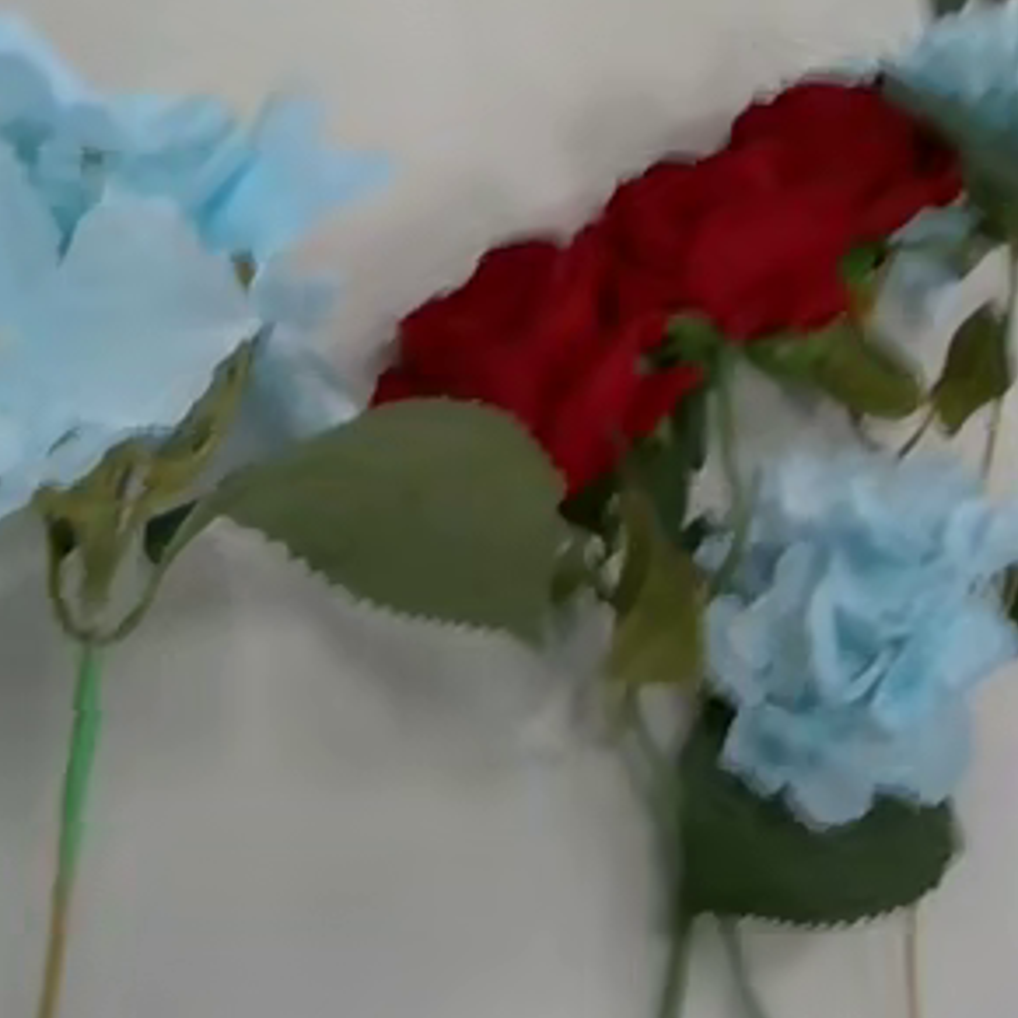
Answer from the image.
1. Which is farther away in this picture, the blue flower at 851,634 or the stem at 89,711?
blue flower
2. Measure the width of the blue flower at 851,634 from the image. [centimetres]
8.2
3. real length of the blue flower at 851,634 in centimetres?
12.7
